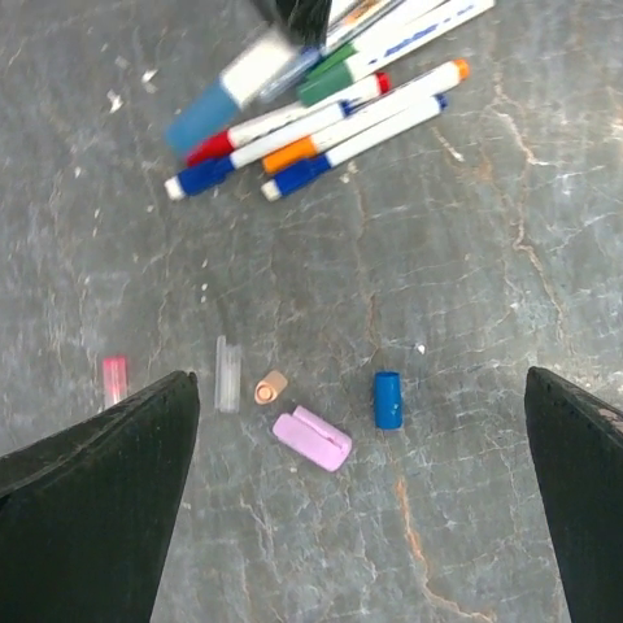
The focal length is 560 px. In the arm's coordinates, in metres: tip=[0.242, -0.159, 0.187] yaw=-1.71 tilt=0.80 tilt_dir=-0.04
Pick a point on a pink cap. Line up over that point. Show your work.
Pink cap: at (306, 434)
Spot straight below the gripper: (395, 318)
Error right in the image ≈ -0.049 m
Error up in the image ≈ -0.064 m
Image right, in the arm's axes = (cos(yaw), sin(yaw)) = (cos(-1.71), sin(-1.71)) = (-0.139, -0.990)
Image up, in the arm's axes = (-sin(yaw), cos(yaw)) = (0.990, -0.139)
Move = error right × image right + error up × image up = -0.049 × (-0.139, -0.990) + (-0.064) × (0.990, -0.139) = (-0.057, 0.057) m
Goal = tip + move = (0.242, -0.159) + (-0.057, 0.057) = (0.185, -0.102) m
Length of the move = √((-0.057)² + 0.057²) = 0.081 m
Lined up before moving (within 0.02 m)? 0.081 ≥ 0.02, so no
